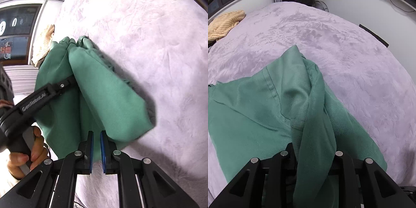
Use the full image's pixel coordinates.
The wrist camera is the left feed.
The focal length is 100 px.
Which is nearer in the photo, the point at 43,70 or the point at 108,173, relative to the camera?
the point at 108,173

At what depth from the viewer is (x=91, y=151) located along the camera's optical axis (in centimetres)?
8.4

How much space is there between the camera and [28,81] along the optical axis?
5.399ft

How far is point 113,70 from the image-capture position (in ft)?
0.414

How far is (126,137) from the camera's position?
9.9 centimetres

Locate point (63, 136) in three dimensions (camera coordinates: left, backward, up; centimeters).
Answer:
(6.2, -13.9, -5.1)

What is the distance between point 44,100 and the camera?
0.108 meters

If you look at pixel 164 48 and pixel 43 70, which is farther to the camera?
pixel 43 70

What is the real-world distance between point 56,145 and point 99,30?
8.45 inches

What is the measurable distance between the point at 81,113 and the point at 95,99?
0.049 meters

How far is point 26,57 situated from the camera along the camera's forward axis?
4.627ft

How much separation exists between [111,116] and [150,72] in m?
0.062

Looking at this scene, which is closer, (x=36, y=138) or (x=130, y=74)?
(x=130, y=74)

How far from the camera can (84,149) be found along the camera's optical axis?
0.291 feet

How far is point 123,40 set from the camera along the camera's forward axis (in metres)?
0.104

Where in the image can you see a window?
(7,37)

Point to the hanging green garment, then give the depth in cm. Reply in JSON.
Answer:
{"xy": [106, 96], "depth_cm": 11.6}

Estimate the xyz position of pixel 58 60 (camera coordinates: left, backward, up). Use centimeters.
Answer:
(8.5, -16.1, 8.6)

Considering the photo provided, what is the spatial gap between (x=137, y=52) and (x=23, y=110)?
14.2cm
